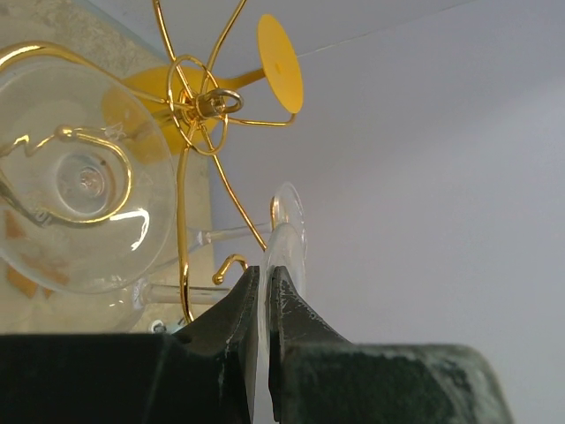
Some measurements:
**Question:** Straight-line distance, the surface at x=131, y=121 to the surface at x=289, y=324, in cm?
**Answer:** 8.8 centimetres.

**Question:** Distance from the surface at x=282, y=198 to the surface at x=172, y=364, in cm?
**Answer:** 23.2 centimetres.

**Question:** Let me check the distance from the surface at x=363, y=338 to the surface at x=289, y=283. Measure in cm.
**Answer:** 60.5 centimetres.

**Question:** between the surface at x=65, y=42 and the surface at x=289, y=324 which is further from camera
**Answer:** The surface at x=65, y=42.

